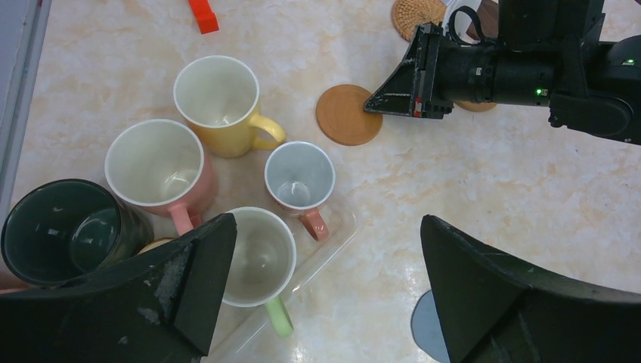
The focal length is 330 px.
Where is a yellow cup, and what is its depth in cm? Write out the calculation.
Position in the image: (217, 90)
Opposite edges: (199, 59), (247, 151)
Size in pixels = sqrt((247 - 199)^2 + (151 - 59)^2) = 104 px
True size ≈ 11.1 cm
Depth = focal length * true size / size in pixels = 330 * 11.1 / 104 = 35.2 cm
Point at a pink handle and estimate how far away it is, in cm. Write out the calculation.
Position in the image: (314, 224)
Opposite edges: (305, 211), (326, 239)
Size in pixels = sqrt((326 - 305)^2 + (239 - 211)^2) = 35 px
True size ≈ 3.5 cm
Depth = focal length * true size / size in pixels = 330 * 3.5 / 35 = 33.0 cm
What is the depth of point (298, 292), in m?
0.364
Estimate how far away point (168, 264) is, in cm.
8.8
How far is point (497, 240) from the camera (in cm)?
41.4
